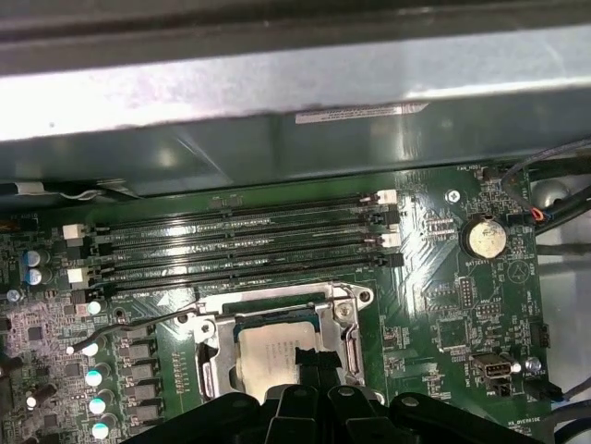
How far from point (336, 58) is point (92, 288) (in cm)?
17.2

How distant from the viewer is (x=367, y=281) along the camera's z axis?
0.630ft

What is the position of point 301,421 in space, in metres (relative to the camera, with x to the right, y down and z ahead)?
(0.002, 0.049, 0.092)

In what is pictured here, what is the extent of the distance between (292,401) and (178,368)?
0.335 feet

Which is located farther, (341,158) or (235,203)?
(235,203)

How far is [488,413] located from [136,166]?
0.21m

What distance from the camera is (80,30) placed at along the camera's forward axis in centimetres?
3.8

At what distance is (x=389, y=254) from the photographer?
0.17 m

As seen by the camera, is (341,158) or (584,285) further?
(584,285)

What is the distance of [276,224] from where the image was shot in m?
0.19

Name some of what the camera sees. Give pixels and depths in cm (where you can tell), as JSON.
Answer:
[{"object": "cpu", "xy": [266, 350], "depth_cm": 18.2}, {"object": "case wall", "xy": [278, 92], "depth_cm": 4.0}, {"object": "thin wire lever", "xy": [130, 326]}]

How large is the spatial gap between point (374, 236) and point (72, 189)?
0.463ft

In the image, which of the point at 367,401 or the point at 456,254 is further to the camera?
the point at 456,254

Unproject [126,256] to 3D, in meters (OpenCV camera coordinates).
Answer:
(-0.086, 0.015, 0.184)

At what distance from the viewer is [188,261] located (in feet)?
0.61

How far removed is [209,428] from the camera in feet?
0.30

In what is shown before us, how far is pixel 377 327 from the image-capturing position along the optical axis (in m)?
0.19

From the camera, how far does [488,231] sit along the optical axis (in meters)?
0.19
